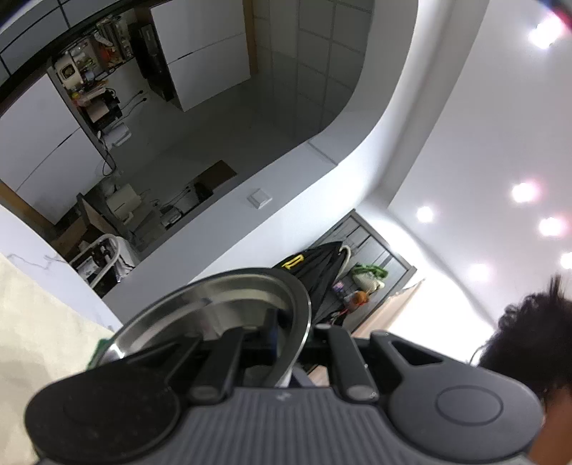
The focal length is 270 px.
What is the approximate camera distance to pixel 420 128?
5.020ft

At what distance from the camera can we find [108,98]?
4.670 feet

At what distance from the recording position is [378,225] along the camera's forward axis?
226.6cm

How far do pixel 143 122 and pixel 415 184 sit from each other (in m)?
2.412

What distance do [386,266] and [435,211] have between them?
2.059ft

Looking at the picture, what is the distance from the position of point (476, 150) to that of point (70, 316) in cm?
194.7

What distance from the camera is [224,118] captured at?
258.1 centimetres

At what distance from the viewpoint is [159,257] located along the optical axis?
117.1cm

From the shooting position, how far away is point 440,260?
2.119 metres

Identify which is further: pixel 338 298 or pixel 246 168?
pixel 246 168

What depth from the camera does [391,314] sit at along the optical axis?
4.711 feet

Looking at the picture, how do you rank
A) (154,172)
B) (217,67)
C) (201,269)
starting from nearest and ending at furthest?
1. (201,269)
2. (217,67)
3. (154,172)

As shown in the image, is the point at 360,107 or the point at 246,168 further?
the point at 246,168

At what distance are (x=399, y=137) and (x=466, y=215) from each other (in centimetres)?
77.3

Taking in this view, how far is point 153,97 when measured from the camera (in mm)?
1851

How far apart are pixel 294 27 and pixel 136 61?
125.3 centimetres

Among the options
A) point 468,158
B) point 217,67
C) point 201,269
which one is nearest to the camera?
point 201,269

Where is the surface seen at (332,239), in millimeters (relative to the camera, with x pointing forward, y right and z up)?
(2226, 421, 116)

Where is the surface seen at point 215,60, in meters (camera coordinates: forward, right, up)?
(1.636, -0.536, 1.523)

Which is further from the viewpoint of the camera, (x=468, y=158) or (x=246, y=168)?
(x=246, y=168)

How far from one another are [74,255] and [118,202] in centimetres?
79.6

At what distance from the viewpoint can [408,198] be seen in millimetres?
2003

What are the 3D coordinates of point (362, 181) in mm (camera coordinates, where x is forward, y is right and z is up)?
(1885, 600, 540)
